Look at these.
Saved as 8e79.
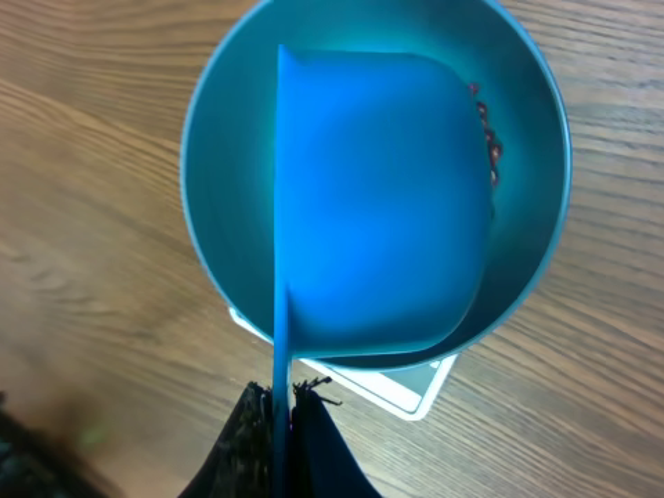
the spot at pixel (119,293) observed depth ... 38 cm
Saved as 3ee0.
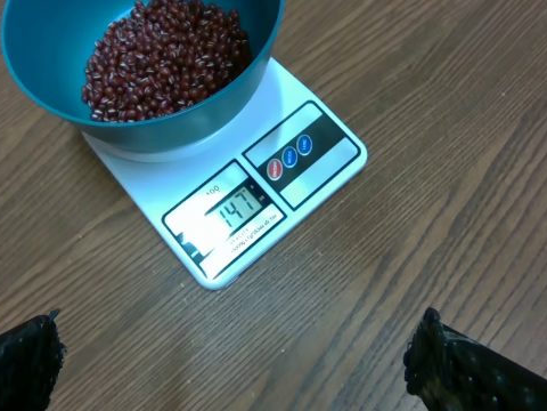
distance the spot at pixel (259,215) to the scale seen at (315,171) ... 5 cm
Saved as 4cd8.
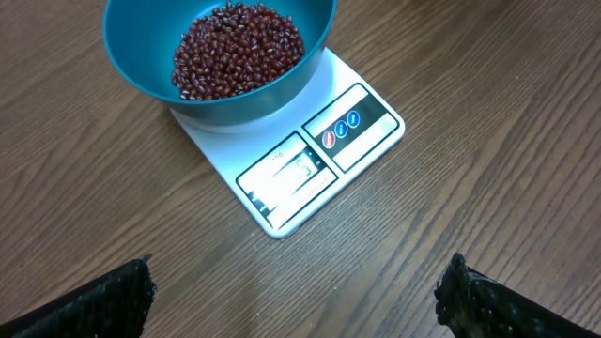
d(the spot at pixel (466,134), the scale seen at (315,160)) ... 14 cm
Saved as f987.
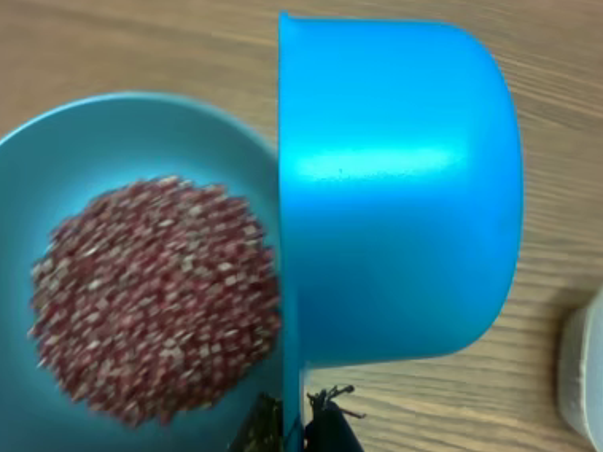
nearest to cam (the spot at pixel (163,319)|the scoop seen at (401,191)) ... the scoop seen at (401,191)
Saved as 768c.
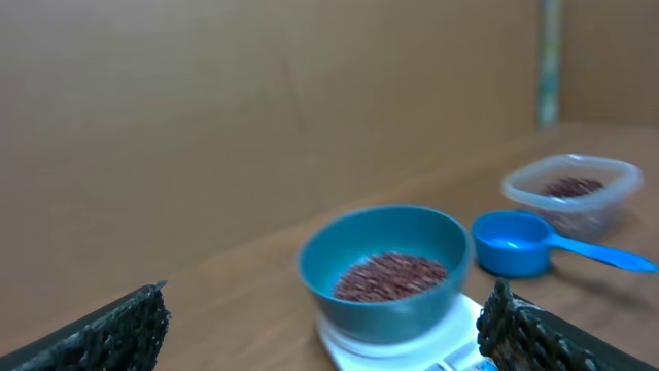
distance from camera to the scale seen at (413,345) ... 30 cm
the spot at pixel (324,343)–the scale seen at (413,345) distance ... 9 cm
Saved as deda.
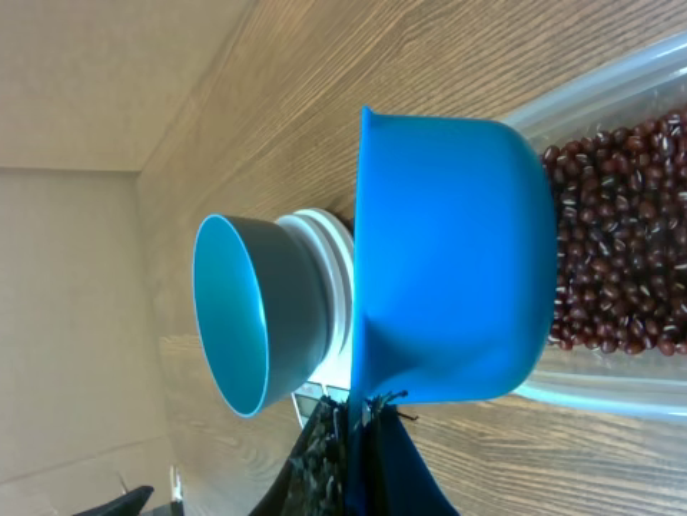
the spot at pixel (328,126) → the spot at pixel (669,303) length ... 31 cm
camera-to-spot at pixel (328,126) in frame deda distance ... 42 cm
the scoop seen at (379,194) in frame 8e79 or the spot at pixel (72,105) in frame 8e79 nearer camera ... the scoop seen at (379,194) in frame 8e79
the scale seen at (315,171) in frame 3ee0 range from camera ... 26 cm
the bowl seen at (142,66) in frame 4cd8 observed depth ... 23 cm
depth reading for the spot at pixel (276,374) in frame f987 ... 24 cm
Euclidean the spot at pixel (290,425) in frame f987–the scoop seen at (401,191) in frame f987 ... 4 cm
